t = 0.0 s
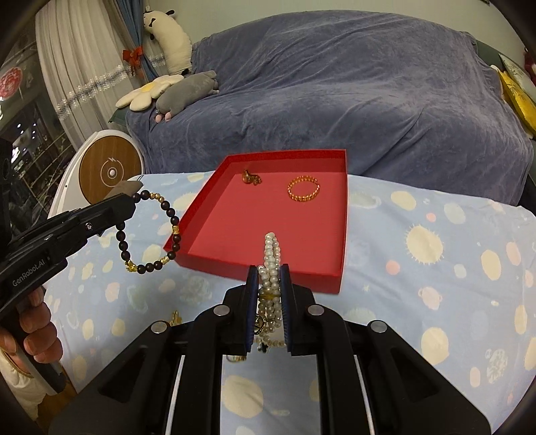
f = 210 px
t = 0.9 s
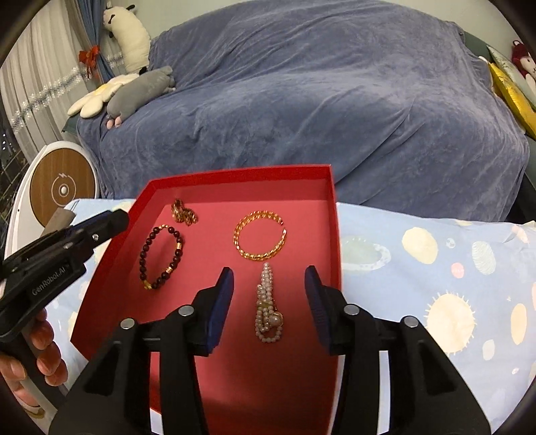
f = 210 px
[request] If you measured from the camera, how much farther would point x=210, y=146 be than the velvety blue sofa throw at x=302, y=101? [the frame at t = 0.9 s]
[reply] 14.0 cm.
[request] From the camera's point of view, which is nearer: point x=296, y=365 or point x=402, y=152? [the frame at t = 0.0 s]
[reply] Point x=296, y=365, I think.
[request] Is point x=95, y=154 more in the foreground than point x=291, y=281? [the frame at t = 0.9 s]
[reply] No.
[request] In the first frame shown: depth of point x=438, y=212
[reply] 25.3 cm or so.
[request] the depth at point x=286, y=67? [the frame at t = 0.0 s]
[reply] That's 89.5 cm.
